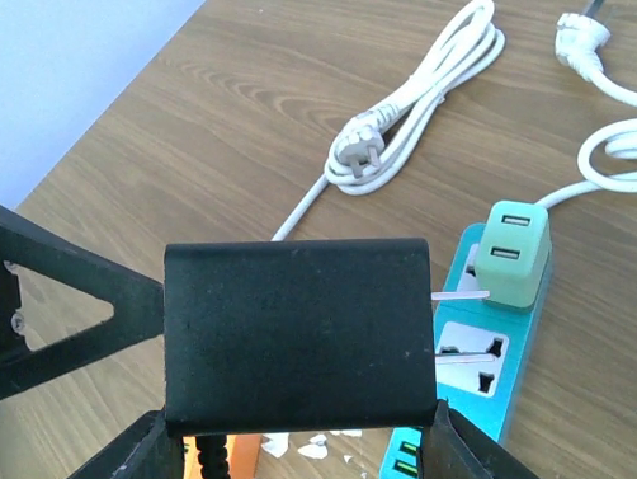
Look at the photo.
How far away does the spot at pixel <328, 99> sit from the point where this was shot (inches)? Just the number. 17.5
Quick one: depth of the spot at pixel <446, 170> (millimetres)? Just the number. 358
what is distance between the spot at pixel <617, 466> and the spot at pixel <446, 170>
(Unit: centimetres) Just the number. 20.6
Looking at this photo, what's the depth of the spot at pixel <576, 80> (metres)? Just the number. 0.356
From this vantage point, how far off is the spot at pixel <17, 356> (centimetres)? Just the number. 15.3
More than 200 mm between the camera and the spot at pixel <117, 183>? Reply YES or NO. YES
